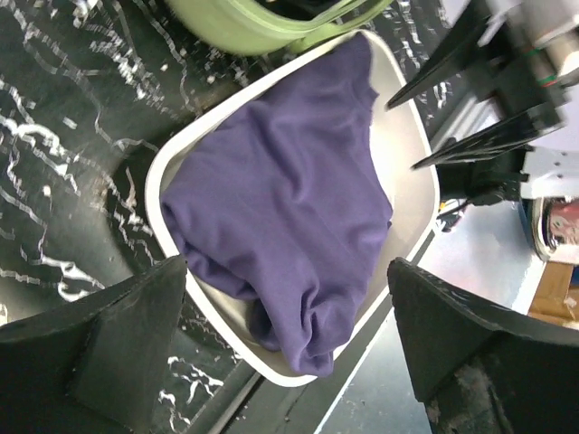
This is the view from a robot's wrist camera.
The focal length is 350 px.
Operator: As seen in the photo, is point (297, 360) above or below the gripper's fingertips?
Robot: Point (297, 360) appears below the gripper's fingertips in the photo.
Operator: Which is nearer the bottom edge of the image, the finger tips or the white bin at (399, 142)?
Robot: The finger tips are nearer the bottom of the image than the white bin at (399, 142).
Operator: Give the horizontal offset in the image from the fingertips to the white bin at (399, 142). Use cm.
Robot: Roughly 15.2 cm right.
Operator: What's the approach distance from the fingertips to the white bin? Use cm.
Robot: About 32.1 cm.
